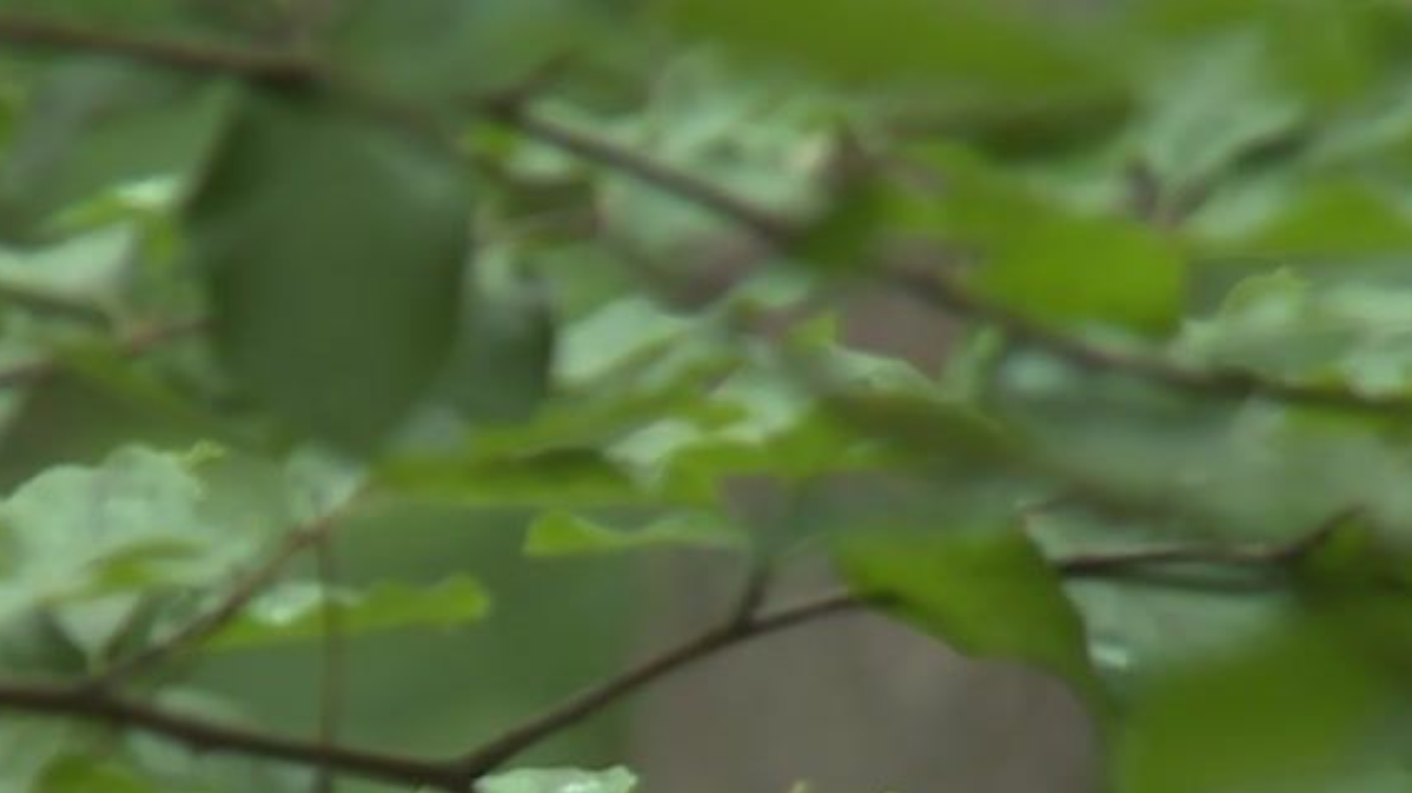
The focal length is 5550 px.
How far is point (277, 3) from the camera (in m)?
0.823
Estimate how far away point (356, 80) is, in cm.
80.6
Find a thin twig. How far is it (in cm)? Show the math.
Position in the image: (650, 677)
Edges: (458, 761), (863, 597)
Apparent size = √((863 − 458)² + (761 − 597)²) = 437 px
Physical size ≈ 7.4 cm
Depth = focal length × physical size ÷ apparent size = 5550 × 7.4 ÷ 437 = 94.0 cm
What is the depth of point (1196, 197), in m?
0.919
